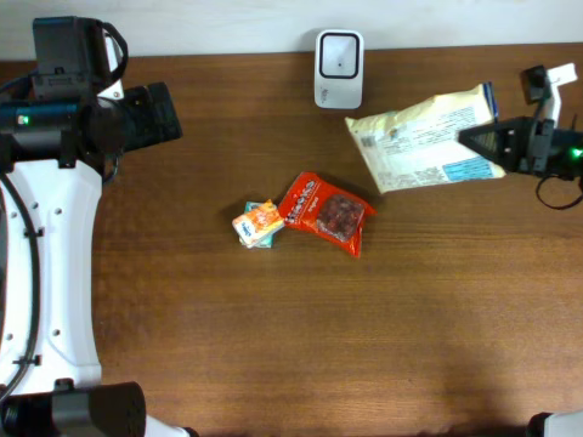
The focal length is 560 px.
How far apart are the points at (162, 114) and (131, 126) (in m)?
0.051
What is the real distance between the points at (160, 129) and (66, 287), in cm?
26.9
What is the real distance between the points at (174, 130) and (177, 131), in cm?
0.4
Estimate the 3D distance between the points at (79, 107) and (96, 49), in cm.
9.8
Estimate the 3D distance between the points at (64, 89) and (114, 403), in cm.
27.6
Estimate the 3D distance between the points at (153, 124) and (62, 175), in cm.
20.9
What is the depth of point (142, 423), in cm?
49.3
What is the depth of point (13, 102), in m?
0.453
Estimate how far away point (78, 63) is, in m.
0.491
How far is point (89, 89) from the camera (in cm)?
49.6
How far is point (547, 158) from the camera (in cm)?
63.8
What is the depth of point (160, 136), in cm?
63.2
